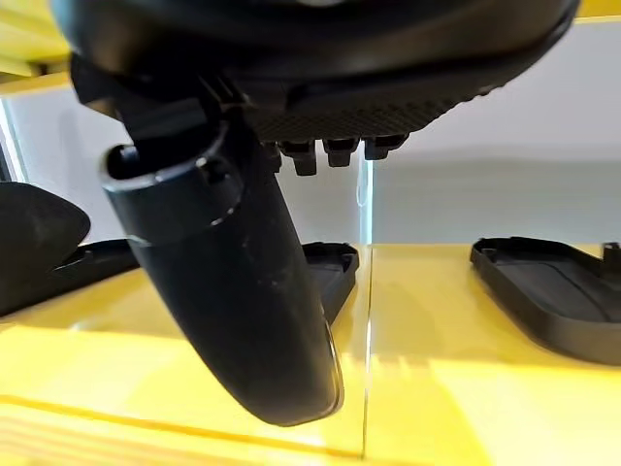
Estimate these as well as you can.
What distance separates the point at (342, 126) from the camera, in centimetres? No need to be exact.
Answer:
7 cm
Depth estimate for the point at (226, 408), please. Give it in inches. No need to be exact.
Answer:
8 in
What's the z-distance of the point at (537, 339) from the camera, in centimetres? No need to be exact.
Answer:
27 cm
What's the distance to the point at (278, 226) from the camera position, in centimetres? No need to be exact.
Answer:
7 cm
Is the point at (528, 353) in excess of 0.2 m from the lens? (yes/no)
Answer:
yes
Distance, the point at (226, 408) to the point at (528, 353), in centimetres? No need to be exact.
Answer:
25 cm
